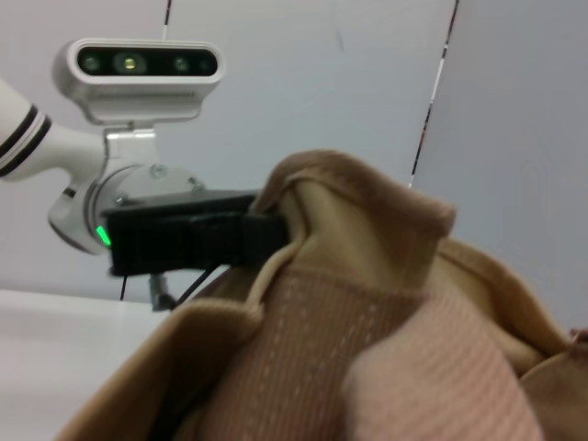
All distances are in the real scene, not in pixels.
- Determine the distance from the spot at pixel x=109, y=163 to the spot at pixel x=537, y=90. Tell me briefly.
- Approximately 511 millimetres.
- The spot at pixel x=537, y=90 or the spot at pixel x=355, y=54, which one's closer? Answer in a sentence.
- Pretty sure it's the spot at pixel x=537, y=90.
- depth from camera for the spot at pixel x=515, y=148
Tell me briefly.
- Looks like 668 millimetres.
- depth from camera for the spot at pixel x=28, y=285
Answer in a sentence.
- The spot at pixel x=28, y=285 sits about 772 millimetres away.
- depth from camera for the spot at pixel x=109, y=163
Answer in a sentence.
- That's 327 millimetres.
